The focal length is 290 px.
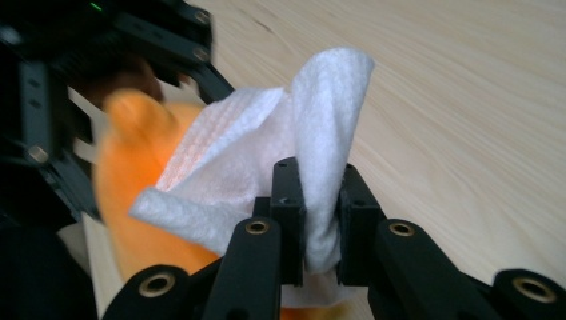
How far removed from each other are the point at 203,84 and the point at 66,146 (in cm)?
6.7

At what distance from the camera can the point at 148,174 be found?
11.9cm

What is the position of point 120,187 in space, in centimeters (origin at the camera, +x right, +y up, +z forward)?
(-6.7, -1.1, 11.9)

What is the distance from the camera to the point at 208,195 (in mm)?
96

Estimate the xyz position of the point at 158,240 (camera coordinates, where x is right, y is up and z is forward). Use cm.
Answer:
(-4.1, -2.6, 9.5)

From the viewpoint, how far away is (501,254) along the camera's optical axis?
0.175 meters

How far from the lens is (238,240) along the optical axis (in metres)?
0.064

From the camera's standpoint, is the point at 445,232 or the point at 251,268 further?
the point at 445,232

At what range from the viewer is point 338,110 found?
0.089 meters

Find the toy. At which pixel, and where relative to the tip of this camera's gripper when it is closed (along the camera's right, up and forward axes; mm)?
[132, 154], offset (-72, 9, 9)

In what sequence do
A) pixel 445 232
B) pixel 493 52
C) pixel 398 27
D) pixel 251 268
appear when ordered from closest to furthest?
pixel 251 268
pixel 445 232
pixel 493 52
pixel 398 27

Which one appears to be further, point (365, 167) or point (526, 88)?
point (526, 88)

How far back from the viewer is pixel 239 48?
14.21 inches

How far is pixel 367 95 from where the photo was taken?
0.276m

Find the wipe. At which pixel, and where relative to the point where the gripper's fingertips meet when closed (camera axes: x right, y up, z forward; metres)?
(323, 150), offset (0.003, 0.009, -0.027)

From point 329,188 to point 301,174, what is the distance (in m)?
0.010

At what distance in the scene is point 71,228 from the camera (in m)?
0.335

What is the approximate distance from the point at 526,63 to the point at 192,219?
335 mm

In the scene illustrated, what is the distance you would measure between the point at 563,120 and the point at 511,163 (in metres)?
0.065
